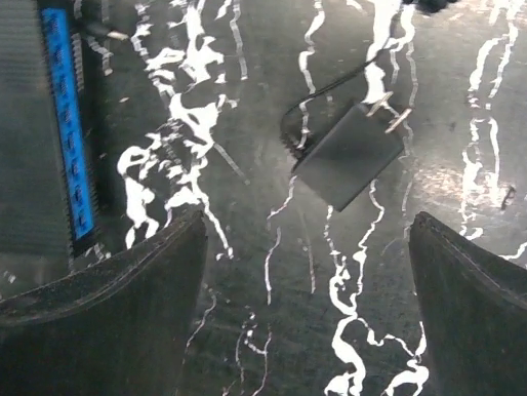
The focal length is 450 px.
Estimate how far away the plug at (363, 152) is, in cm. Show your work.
Physical span ≈ 3.3 cm
Edge pixels: (335, 125), (381, 170)
Span in the image = √((381 − 335)² + (170 − 125)²) = 64 px
Distance from the camera = focal length × physical span ÷ span in the image = 450 × 3.3 ÷ 64 = 23.2 cm
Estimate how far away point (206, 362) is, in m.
0.305
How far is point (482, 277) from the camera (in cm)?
8.9
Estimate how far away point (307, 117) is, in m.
0.247
